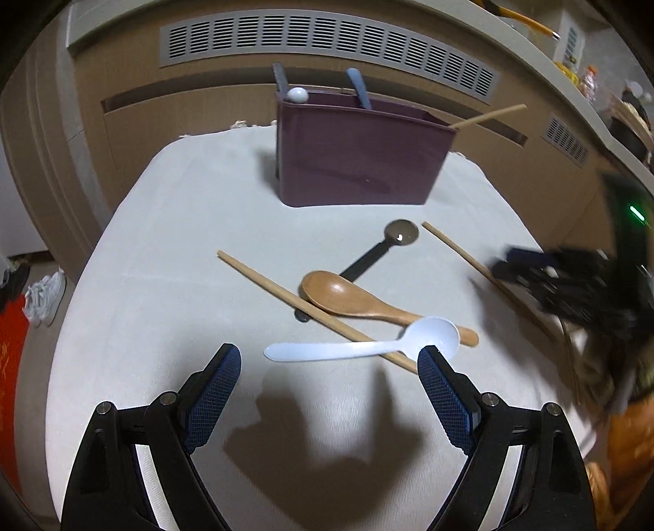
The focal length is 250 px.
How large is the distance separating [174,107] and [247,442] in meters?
0.464

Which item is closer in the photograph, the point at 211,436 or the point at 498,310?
the point at 211,436

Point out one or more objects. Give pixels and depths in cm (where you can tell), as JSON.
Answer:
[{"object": "white cloth", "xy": [164, 245], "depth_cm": 19.1}, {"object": "orange garment", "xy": [630, 449]}, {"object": "chopstick", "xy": [286, 294], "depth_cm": 17.5}, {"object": "black spoon", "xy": [403, 233], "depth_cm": 24.2}, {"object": "wooden spoon", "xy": [348, 298], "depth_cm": 17.4}, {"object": "vent grille", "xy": [327, 41]}]

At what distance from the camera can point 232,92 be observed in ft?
0.985

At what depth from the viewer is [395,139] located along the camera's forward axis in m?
0.205

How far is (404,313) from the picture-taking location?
178 millimetres

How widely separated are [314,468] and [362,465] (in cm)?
2.8

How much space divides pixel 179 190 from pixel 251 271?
15.7cm

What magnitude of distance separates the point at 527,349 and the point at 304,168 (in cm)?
27.0

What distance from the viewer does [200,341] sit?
0.482ft

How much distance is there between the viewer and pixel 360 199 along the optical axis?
0.258m

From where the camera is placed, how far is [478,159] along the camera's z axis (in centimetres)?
43.3

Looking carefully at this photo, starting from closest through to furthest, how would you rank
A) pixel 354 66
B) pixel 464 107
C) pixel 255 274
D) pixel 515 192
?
1. pixel 255 274
2. pixel 354 66
3. pixel 464 107
4. pixel 515 192

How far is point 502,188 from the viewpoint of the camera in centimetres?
49.5

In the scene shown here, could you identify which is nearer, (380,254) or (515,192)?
(380,254)

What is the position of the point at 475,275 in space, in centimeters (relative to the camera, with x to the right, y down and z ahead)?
(14.9, -0.1, 22.3)

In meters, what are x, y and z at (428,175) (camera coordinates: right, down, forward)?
(0.112, -0.113, 0.249)

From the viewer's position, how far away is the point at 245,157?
29.8 centimetres
